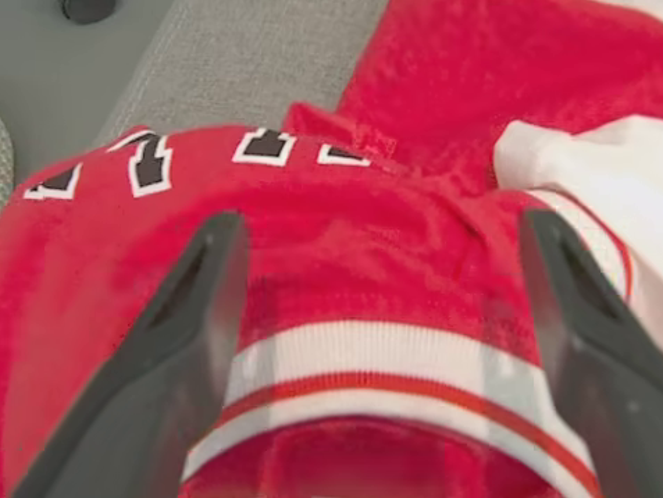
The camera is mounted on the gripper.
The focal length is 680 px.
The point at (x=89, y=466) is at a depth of 6.7 centimetres.
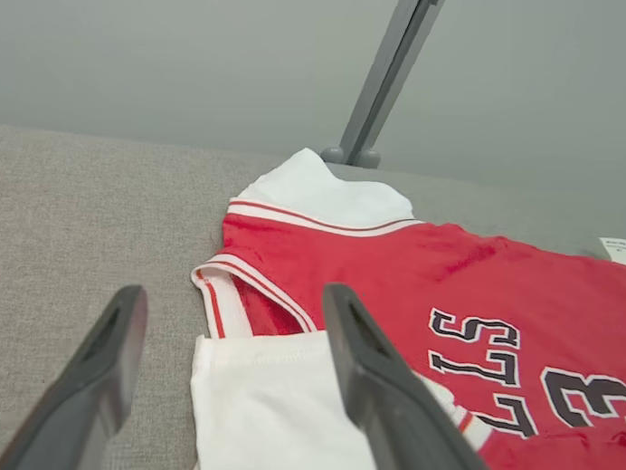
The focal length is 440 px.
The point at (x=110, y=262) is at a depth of 25.7 centimetres.
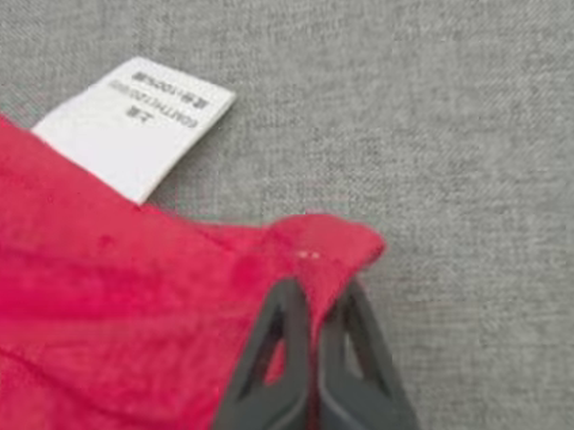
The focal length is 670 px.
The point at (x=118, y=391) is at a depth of 11.0 centimetres.
